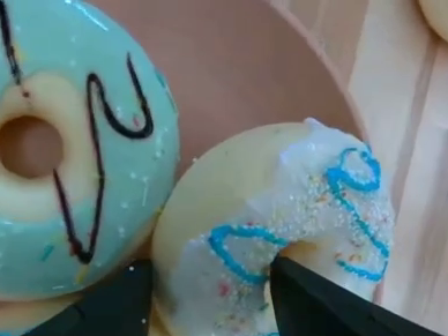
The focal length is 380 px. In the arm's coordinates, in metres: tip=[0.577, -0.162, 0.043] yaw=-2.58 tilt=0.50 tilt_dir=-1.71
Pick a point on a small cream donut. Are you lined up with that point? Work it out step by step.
Small cream donut: at (282, 189)
Spot straight below the gripper: (215, 277)
Error right in the image ≈ 0.007 m
Error up in the image ≈ 0.024 m
Image right, in the arm's axes = (cos(yaw), sin(yaw)) = (cos(-2.58), sin(-2.58)) = (-0.846, -0.533)
Image up, in the arm's axes = (-sin(yaw), cos(yaw)) = (0.533, -0.846)
Move = error right × image right + error up × image up = 0.007 × (-0.846, -0.533) + 0.024 × (0.533, -0.846) = (0.007, -0.024) m
Goal = tip + move = (0.577, -0.162) + (0.007, -0.024) = (0.584, -0.186) m
Distance to move = √(0.007² + (-0.024)²) = 0.025 m
Lined up (within 0.02 m)? 0.025 ≥ 0.02, so no
